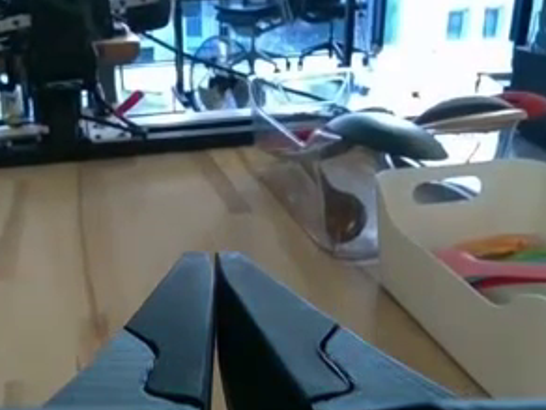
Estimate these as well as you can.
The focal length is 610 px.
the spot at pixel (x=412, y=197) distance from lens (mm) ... 485
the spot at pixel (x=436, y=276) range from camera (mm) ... 399
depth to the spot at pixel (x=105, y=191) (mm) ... 641
